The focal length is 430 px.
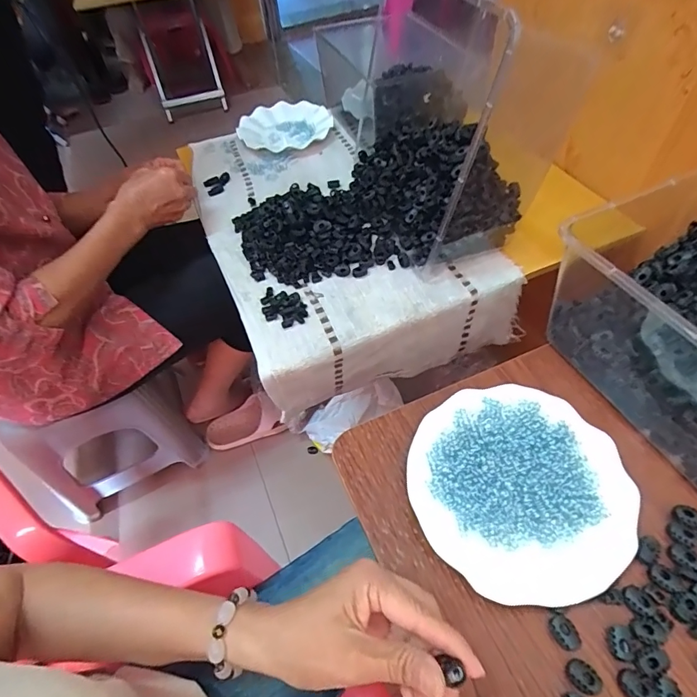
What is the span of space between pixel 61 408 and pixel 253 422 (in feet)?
1.33

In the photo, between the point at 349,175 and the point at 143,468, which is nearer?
the point at 349,175

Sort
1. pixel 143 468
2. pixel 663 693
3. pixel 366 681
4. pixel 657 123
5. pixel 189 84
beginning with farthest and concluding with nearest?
1. pixel 189 84
2. pixel 143 468
3. pixel 657 123
4. pixel 663 693
5. pixel 366 681

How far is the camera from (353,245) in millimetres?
617

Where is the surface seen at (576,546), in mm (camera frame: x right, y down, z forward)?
(184, 159, 346)

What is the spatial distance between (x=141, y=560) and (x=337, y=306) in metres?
0.35

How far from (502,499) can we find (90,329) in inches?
23.35

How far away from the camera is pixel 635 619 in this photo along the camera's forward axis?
0.32 metres

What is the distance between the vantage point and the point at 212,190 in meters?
0.72

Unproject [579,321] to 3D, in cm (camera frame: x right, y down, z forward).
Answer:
(24.1, -2.8, 44.9)

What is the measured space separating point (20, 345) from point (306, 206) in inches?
16.14

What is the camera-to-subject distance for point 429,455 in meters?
0.39

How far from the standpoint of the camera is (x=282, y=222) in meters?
0.63

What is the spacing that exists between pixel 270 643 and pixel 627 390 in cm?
36.9

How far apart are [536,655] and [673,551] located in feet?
0.47

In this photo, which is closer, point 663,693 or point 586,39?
point 663,693

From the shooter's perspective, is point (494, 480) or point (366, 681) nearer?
point (366, 681)

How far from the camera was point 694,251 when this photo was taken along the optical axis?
46.2cm

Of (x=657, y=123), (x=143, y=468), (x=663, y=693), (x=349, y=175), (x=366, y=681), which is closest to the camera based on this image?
(x=366, y=681)

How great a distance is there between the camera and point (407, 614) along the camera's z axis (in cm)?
26.4

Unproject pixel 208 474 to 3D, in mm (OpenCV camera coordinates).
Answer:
(-308, 278, 947)

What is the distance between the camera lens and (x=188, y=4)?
4.626 ft

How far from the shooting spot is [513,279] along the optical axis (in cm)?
58.5
